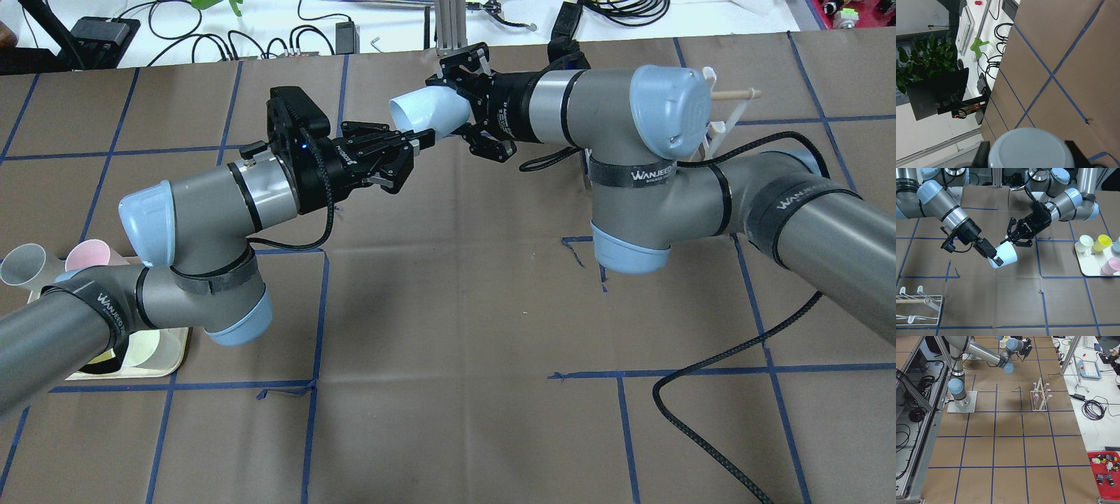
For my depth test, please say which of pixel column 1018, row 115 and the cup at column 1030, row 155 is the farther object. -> Pixel column 1018, row 115
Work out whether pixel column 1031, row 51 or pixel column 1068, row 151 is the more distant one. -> Pixel column 1031, row 51
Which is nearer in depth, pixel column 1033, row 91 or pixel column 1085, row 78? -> Pixel column 1085, row 78
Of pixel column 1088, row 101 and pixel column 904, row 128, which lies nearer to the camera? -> Pixel column 1088, row 101
